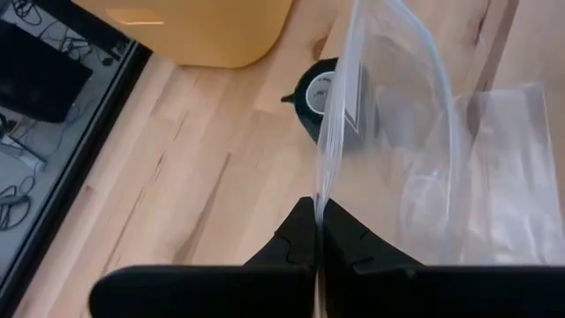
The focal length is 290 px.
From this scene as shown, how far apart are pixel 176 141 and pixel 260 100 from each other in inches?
3.90

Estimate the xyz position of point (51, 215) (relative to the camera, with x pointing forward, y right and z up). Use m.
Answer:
(0.315, -0.260, -0.060)

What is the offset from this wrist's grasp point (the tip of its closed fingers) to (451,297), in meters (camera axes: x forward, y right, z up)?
(-0.074, 0.011, 0.002)

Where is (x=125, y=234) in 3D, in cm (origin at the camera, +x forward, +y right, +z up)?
(27.7, -15.5, -7.1)

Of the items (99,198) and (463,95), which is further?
(99,198)

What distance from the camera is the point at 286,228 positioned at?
0.252 ft

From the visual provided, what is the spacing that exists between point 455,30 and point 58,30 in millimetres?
2846

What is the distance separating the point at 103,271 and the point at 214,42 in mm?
239

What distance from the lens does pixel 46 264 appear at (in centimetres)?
31.0

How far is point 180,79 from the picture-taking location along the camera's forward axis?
31.8cm

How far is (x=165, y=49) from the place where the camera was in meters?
0.284

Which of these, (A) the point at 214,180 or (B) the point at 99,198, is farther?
(B) the point at 99,198

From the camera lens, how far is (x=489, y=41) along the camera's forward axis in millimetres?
199

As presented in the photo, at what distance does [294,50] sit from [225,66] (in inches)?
2.77

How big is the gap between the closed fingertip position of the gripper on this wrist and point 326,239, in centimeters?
3.2

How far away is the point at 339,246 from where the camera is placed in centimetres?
6.8

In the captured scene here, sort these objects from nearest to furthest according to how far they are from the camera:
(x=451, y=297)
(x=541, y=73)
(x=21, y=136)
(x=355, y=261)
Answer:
(x=451, y=297)
(x=355, y=261)
(x=541, y=73)
(x=21, y=136)

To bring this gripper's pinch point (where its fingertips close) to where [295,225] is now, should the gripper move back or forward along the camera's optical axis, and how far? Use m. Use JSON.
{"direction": "back", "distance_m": 0.032}

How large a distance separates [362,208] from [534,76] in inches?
5.44

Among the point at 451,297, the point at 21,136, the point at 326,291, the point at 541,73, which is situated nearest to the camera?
the point at 451,297

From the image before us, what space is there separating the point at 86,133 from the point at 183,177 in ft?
0.494

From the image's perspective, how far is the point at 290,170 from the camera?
0.750 feet

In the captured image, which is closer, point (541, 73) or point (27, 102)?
point (541, 73)

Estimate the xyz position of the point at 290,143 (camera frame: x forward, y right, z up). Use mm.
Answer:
(237, 4, 15)

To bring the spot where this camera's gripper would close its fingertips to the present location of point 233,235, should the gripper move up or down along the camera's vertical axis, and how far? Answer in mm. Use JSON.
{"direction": "down", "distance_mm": 40}

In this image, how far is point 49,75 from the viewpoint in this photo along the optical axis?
1952mm

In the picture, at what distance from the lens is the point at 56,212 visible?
0.317 m
